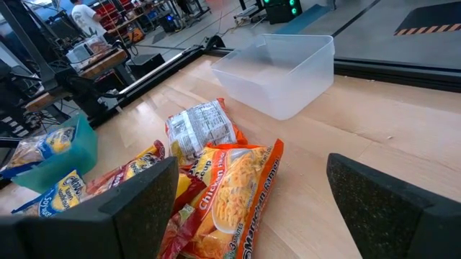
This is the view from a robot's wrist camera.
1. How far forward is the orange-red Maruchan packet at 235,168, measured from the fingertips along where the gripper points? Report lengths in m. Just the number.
0.110
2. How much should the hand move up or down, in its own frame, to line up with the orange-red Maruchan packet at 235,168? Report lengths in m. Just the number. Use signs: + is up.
-0.065
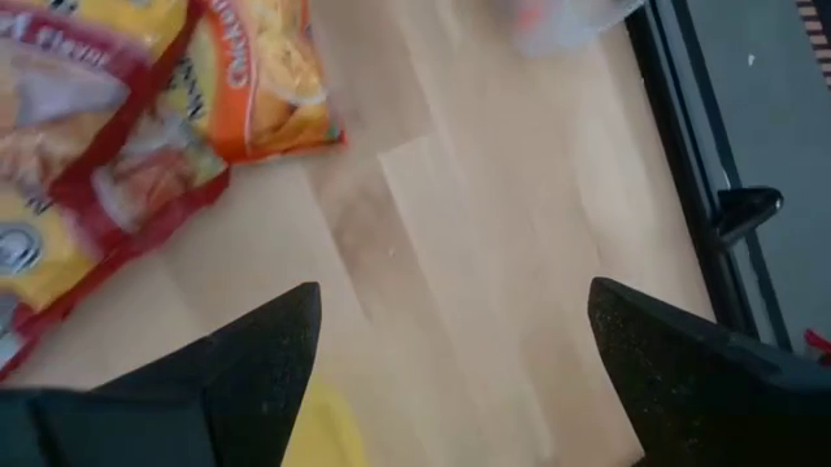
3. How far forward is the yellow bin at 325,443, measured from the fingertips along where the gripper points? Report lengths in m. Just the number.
0.108
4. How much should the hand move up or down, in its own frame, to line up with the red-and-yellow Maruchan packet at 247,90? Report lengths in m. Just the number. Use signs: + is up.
+0.048
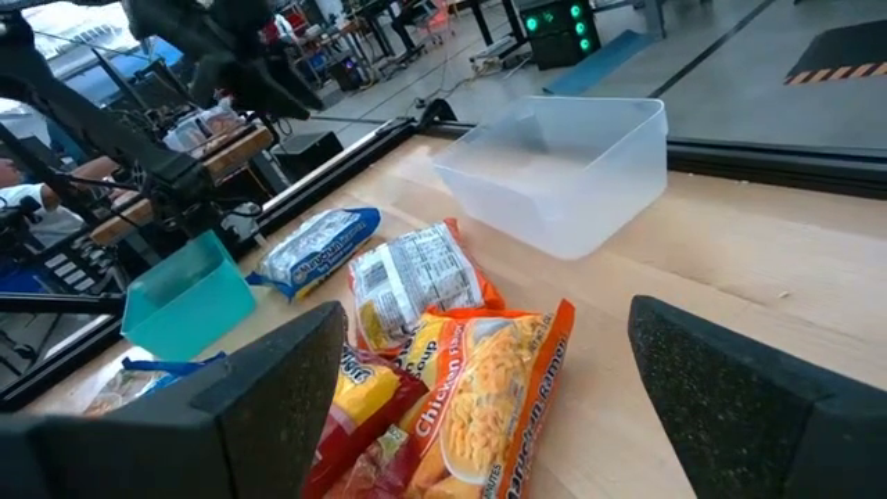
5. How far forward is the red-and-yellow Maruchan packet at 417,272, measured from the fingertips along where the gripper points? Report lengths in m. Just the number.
0.220
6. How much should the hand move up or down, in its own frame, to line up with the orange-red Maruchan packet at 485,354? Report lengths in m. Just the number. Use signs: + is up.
-0.081
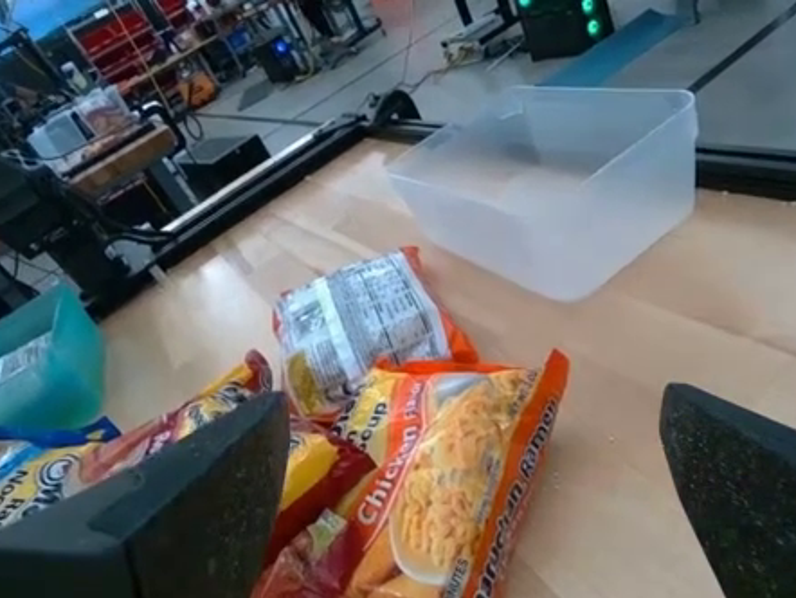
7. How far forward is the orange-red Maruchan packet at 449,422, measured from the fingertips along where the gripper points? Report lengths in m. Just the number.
0.110
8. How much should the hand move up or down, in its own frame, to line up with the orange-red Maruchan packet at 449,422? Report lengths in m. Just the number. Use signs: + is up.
-0.065
